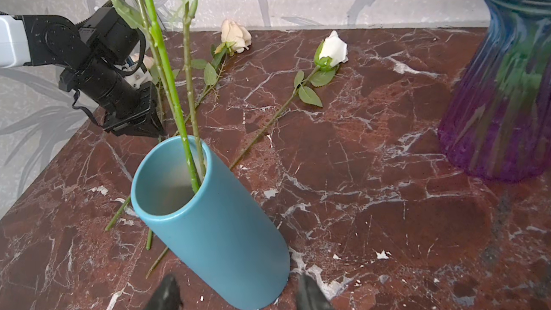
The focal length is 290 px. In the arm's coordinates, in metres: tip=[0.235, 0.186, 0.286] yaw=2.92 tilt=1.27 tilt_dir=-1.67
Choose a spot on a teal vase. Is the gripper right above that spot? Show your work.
Teal vase: pixel (215, 233)
Going straight down, the gripper lands: below the image
Gap right in the image ~ -0.052 m
Gap up in the image ~ 0.069 m
Image right, in the arm's axes = (cos(yaw), sin(yaw)) = (cos(2.92), sin(2.92)) = (-0.976, 0.220)
Image up, in the arm's axes = (-sin(yaw), cos(yaw)) = (-0.220, -0.976)
Move = gap right * image right + gap up * image up = -0.052 * (-0.976, 0.220) + 0.069 * (-0.220, -0.976) = (0.036, -0.079) m
Target = tip + move = (0.235, 0.186) + (0.036, -0.079) = (0.271, 0.107) m
Distance to move = sqrt(0.036**2 + (-0.079)**2) = 0.087 m
Lined up (within 0.02 m)? 0.087 >= 0.02, so no
